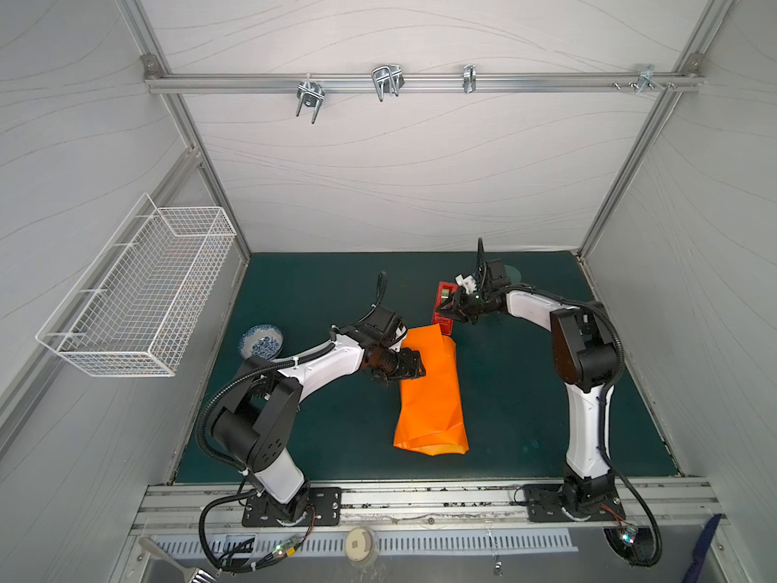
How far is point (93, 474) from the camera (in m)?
0.645
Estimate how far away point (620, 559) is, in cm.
69.3
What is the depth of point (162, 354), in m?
0.577
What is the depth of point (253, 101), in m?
0.901
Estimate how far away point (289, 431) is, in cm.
48.7
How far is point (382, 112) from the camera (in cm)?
90.4
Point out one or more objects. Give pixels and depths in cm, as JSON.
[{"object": "white slotted cable duct", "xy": [207, 546], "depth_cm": 68.3}, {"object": "small metal hook clamp", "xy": [469, 85], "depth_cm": 80.4}, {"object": "metal bracket clamp", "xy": [645, 76], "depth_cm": 78.7}, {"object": "white wire basket", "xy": [130, 312], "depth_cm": 69.0}, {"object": "blue handled tool", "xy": [692, 575], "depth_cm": 68.3}, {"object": "aluminium crossbar rail", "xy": [387, 79], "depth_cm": 79.5}]
